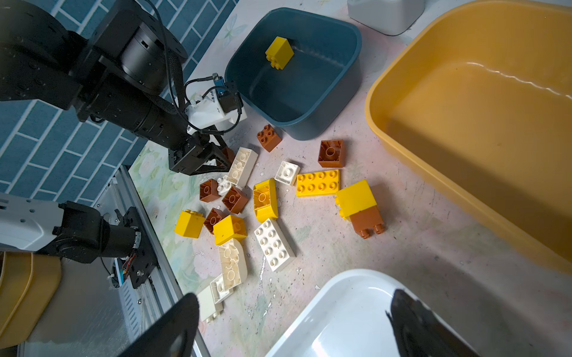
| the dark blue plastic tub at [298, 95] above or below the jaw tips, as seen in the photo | above |
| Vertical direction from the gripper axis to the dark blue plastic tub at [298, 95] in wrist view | up |
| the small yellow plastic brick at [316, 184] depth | 28.8 cm |
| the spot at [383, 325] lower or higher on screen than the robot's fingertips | lower |
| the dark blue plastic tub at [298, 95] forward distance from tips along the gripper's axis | 33.5 cm |
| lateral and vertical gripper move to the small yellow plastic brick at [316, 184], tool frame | 4.1 cm to the right and 3.9 cm down |
